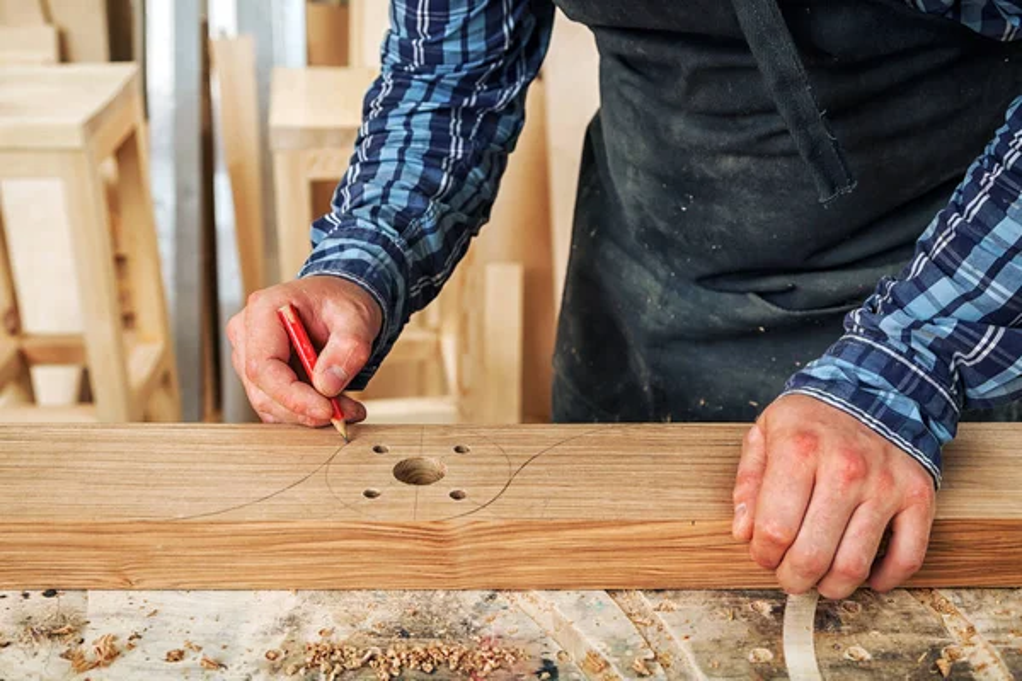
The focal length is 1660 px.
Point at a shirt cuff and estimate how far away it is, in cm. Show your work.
Position in the image: (884, 397)
Opposite edges: (818, 360), (953, 436)
Size in pixels = sqrt((953 - 818)**2 + (436 - 360)**2) = 155 px
Physical size ~ 10.6 cm
Depth = focal length * physical size / size in pixels = 1660 * 10.6 / 155 = 113.5 cm
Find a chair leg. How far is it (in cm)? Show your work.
Position in the image: (99, 290)
Opposite edges: (79, 154), (116, 419)
Size in pixels = sqrt((116 - 79)**2 + (419 - 154)**2) = 268 px
Physical size ~ 31.0 cm
Depth = focal length * physical size / size in pixels = 1660 * 31.0 / 268 = 192.0 cm
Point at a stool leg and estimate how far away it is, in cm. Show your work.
Position in the image: (145, 268)
Opposite edges: (128, 138), (169, 417)
Size in pixels = sqrt((169 - 128)**2 + (417 - 138)**2) = 282 px
Physical size ~ 36.3 cm
Depth = focal length * physical size / size in pixels = 1660 * 36.3 / 282 = 213.7 cm
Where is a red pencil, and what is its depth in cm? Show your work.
Position in the image: (309, 358)
Opposite edges: (283, 307), (348, 440)
Size in pixels = sqrt((348 - 283)**2 + (440 - 307)**2) = 148 px
Physical size ~ 10.8 cm
Depth = focal length * physical size / size in pixels = 1660 * 10.8 / 148 = 121.1 cm
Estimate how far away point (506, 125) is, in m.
1.43
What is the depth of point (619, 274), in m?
1.49
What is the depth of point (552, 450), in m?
1.17
